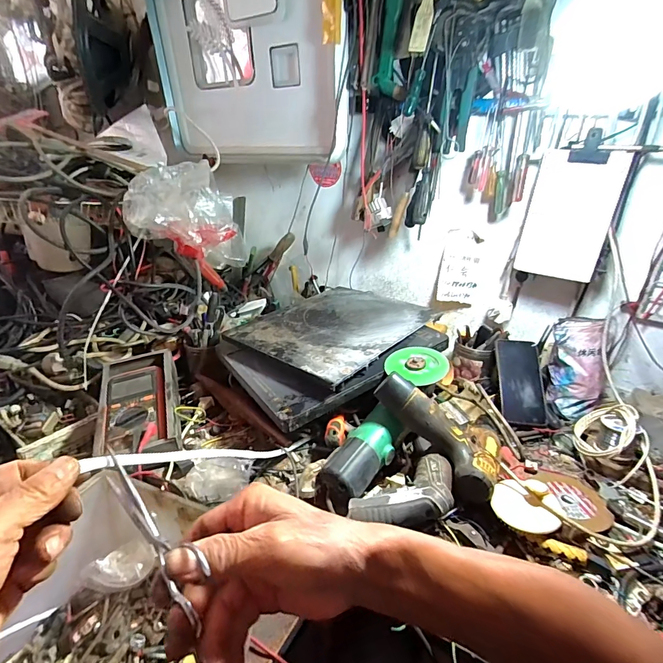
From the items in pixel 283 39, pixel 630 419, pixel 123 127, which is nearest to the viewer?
pixel 630 419

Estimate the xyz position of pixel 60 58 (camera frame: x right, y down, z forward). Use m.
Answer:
(-0.693, -0.698, 0.966)

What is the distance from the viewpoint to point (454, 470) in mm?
492

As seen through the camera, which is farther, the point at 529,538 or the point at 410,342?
the point at 410,342

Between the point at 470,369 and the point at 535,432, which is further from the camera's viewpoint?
the point at 470,369

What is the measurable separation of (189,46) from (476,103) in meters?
0.641

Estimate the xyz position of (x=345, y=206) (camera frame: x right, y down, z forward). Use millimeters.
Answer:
(32, -292, 882)

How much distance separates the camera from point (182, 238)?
0.693 meters

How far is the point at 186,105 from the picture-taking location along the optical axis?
2.975 ft

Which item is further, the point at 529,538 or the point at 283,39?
the point at 283,39

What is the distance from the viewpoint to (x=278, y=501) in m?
0.260

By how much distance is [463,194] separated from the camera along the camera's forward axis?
0.771 metres

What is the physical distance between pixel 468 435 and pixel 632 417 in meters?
0.285

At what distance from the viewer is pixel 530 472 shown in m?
0.578

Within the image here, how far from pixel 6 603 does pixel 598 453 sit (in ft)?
2.347

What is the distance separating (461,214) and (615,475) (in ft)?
1.784

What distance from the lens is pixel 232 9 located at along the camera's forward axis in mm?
758

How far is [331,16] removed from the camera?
652mm

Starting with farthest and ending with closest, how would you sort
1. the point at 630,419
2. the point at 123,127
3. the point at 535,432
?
the point at 123,127 > the point at 535,432 > the point at 630,419

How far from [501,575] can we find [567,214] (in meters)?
0.800

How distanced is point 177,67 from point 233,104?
0.174 m

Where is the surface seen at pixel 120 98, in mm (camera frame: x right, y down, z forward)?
(-579, -638, 1034)

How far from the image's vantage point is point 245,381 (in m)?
0.603
